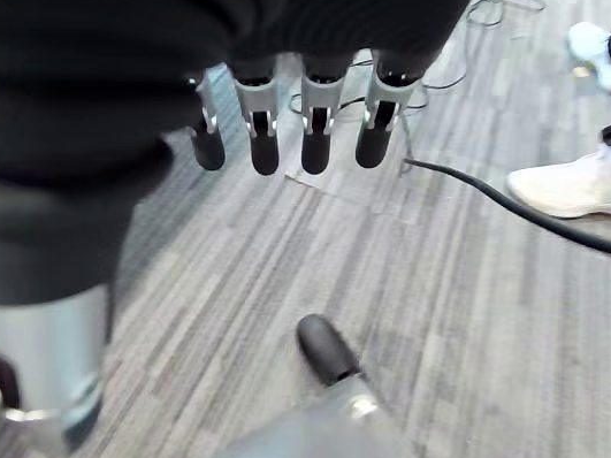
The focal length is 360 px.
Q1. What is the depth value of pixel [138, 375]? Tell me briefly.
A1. Pixel [138, 375] sits about 22.9 in away.

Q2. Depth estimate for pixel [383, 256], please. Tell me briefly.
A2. 27.3 in, roughly.

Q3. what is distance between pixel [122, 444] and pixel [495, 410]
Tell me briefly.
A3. About 22.6 in.

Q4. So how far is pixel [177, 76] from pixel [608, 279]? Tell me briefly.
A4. About 33.3 in, straight-line.

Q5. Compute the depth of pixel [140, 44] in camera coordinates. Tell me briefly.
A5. Around 2.4 in.

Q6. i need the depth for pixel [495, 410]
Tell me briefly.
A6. Depth: 21.8 in.

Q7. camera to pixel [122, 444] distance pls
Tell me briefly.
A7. 21.0 in from the camera.

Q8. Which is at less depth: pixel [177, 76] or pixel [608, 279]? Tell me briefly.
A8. Pixel [177, 76] is nearer.

